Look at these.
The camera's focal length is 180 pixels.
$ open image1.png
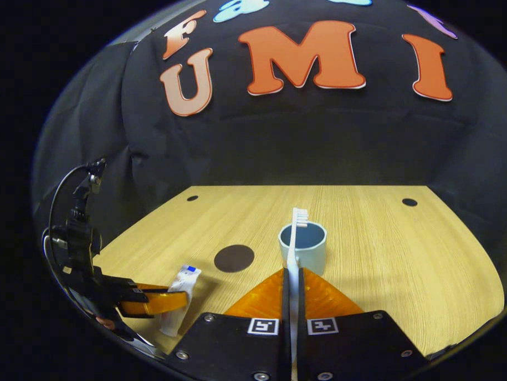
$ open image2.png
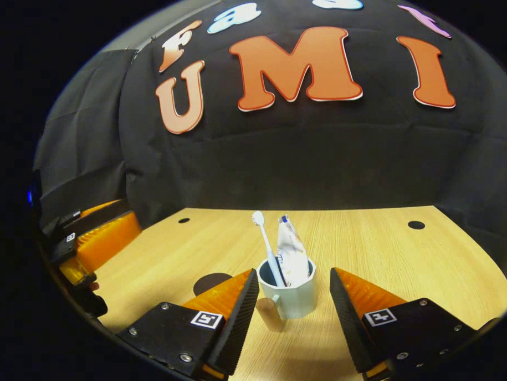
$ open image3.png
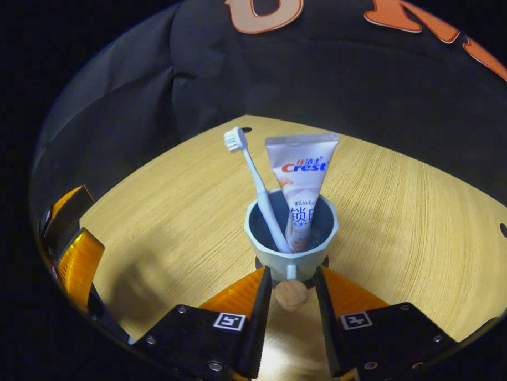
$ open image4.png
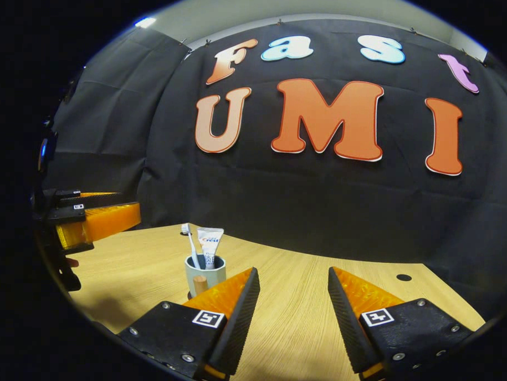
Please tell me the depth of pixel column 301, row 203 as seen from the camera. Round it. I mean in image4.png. 23 inches
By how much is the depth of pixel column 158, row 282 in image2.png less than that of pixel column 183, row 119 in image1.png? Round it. 16 inches
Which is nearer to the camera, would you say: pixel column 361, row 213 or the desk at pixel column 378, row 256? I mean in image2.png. the desk at pixel column 378, row 256
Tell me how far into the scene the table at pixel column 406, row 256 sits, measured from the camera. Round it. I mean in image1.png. 9 inches
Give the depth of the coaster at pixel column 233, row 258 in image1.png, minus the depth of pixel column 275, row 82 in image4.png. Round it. -9 inches
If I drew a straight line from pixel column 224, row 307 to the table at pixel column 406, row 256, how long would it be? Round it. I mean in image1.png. 14 inches
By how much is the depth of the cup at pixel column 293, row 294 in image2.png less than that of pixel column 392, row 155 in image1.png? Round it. 11 inches
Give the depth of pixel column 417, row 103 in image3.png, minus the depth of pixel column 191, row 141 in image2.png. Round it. -19 inches
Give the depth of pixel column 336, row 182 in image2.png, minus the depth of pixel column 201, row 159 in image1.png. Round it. -12 inches
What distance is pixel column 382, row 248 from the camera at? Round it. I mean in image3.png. 7 inches
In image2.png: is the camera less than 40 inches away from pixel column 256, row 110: yes
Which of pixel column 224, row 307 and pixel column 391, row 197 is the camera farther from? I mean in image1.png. pixel column 391, row 197
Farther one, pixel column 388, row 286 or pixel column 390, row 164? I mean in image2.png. pixel column 390, row 164
